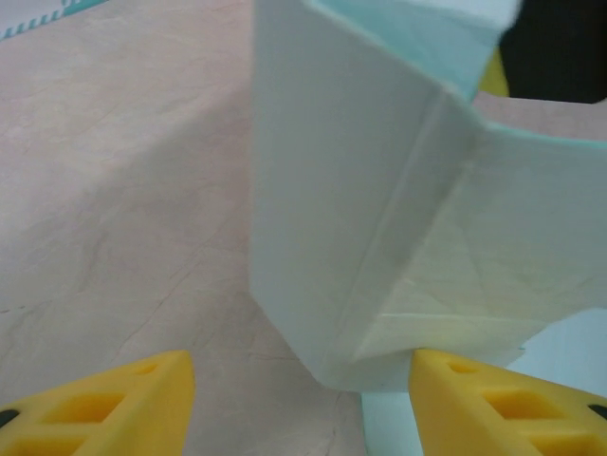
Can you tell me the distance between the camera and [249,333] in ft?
0.687

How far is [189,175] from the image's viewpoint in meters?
0.270

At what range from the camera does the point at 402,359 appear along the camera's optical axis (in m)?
0.104

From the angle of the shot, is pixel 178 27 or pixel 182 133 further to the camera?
pixel 178 27

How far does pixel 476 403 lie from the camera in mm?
65

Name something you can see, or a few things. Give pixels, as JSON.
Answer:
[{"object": "paper box", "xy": [360, 218]}]

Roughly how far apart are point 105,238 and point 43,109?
0.147 meters

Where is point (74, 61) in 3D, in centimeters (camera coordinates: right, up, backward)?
(-20.5, 15.3, -33.7)

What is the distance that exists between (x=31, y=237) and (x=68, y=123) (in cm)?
10.7

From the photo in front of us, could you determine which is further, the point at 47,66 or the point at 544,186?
the point at 47,66

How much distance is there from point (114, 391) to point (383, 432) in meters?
0.156

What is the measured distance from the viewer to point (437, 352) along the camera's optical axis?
0.086 meters

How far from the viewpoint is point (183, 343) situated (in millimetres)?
205

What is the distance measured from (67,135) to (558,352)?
0.365 meters

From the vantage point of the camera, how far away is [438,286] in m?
0.073

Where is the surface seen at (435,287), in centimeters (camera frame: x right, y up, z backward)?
(2.7, -1.1, -7.3)

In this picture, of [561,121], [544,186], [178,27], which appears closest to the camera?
[544,186]

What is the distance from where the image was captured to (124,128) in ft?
0.960
